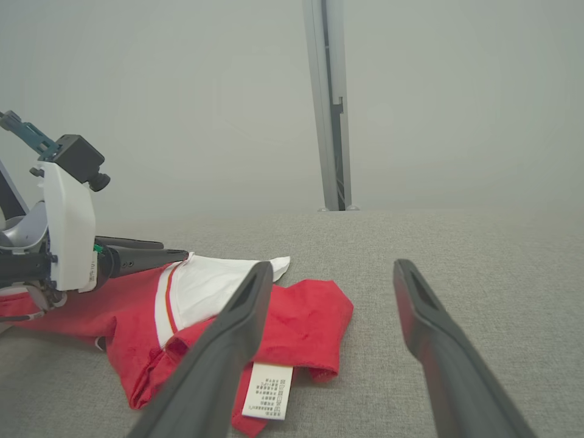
What's the z-distance of the spot at pixel (283, 316) from the camera? Tell me briefly.
Answer: 20.3 cm or so.
What's the z-distance of the garment at (305, 316) from the camera? Tell me briefly.
Answer: 20.3 cm or so.
What's the z-distance of the spot at pixel (300, 255) from the camera? Tell me briefly.
Answer: 33.7 cm or so.
What's the z-distance of the spot at pixel (180, 344) from the camera? Tell me briefly.
Answer: 20.8 cm or so.
What's the z-distance of the spot at pixel (525, 345) from the camera? Tell me briefly.
Answer: 18.6 cm or so.
What's the z-distance of the spot at pixel (491, 225) from the camera? Tell me briefly.
Answer: 34.5 cm or so.
If I drew a straight line from the garment at (305, 316) to the spot at pixel (371, 151), how long would it be? Tell me briefly.
Answer: Around 56.2 cm.
What is the distance between the camera and the spot at pixel (379, 218)? Answer in a sentence.
Answer: It's about 40.1 cm away.
